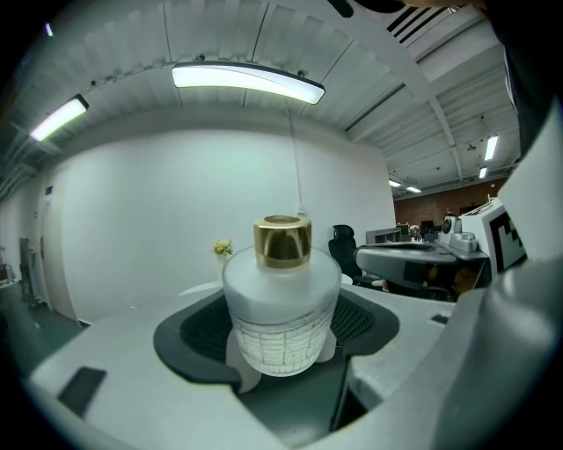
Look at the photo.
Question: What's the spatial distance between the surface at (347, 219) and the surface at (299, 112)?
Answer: The distance is about 150 centimeters.

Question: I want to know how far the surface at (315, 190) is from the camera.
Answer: Maybe 140 centimeters.

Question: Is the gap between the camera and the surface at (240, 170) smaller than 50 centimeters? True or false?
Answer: False.

